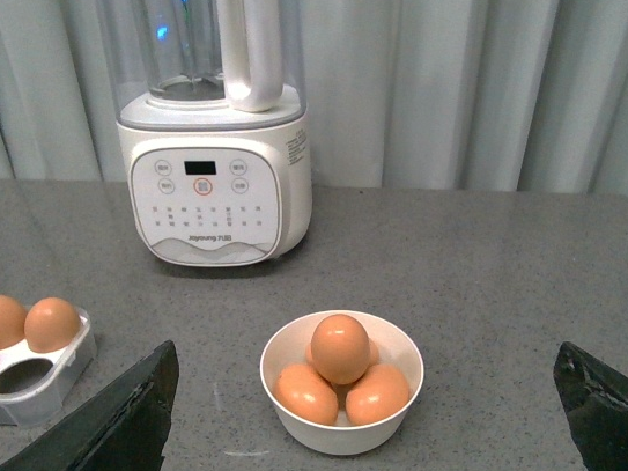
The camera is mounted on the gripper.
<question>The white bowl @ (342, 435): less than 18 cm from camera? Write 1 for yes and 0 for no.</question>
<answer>0</answer>
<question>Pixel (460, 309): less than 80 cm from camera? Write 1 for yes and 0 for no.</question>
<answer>1</answer>
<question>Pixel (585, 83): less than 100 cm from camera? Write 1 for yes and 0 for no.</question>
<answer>1</answer>
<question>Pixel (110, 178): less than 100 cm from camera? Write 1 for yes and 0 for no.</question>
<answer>1</answer>
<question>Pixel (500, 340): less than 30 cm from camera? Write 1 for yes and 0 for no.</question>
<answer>0</answer>
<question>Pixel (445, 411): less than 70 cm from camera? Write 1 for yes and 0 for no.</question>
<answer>1</answer>
